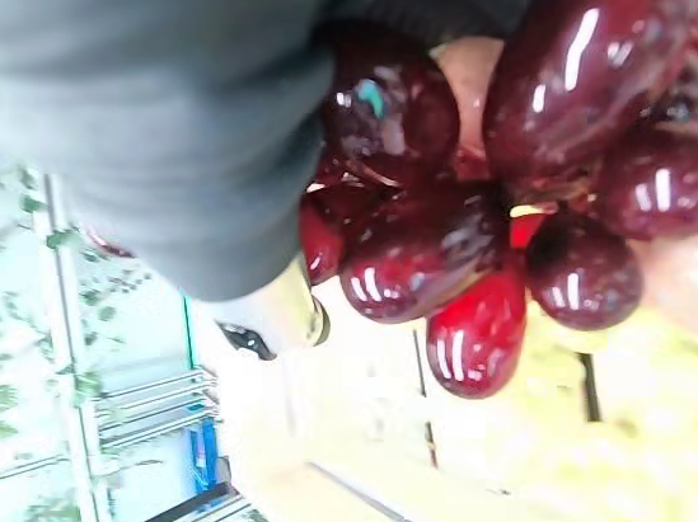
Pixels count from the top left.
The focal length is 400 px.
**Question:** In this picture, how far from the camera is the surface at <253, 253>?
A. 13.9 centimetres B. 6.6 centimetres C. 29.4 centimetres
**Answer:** B.

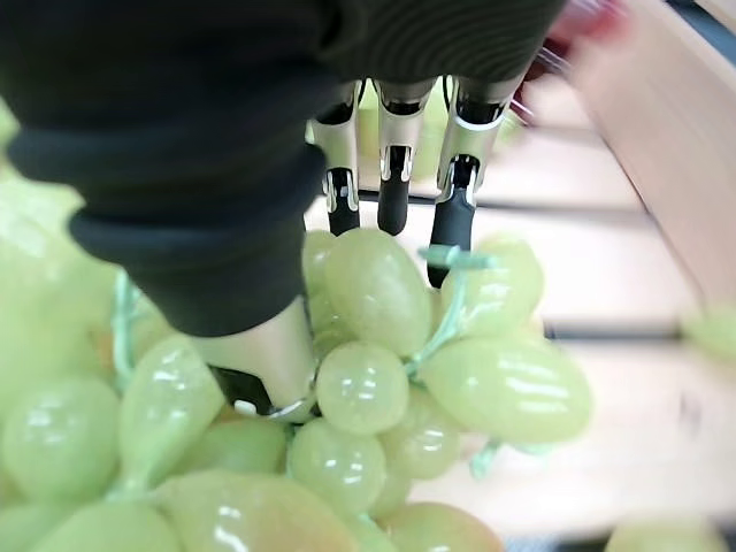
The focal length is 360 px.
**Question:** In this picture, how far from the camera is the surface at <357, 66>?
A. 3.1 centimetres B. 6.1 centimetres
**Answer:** B.

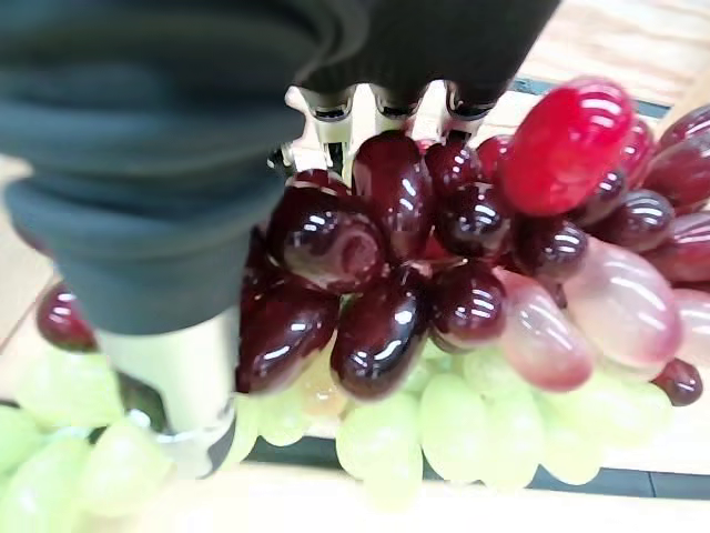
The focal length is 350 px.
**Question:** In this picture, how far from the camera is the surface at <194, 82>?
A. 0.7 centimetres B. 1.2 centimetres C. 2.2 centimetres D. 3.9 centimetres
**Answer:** D.

